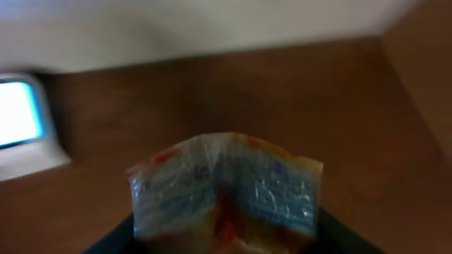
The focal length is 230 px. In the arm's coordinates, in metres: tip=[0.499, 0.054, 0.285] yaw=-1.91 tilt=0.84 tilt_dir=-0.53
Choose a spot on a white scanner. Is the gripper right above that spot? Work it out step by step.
White scanner: at (20, 116)
Where the gripper would land: (223, 210)
Error right in the picture ≈ -0.220 m
Error up in the picture ≈ 0.116 m
Picture right, in the arm's axes = (cos(yaw), sin(yaw)) = (cos(-1.91), sin(-1.91)) = (-0.333, -0.943)
Picture up, in the arm's axes = (-sin(yaw), cos(yaw)) = (0.943, -0.333)
Move = error right * picture right + error up * picture up = -0.220 * (-0.333, -0.943) + 0.116 * (0.943, -0.333) = (0.183, 0.169) m
New position = tip + move = (0.499, 0.054) + (0.183, 0.169) = (0.682, 0.223) m
Distance to move = sqrt(0.183^2 + 0.169^2) = 0.249 m
Lined up (within 0.02 m)? 0.249 >= 0.02, so no
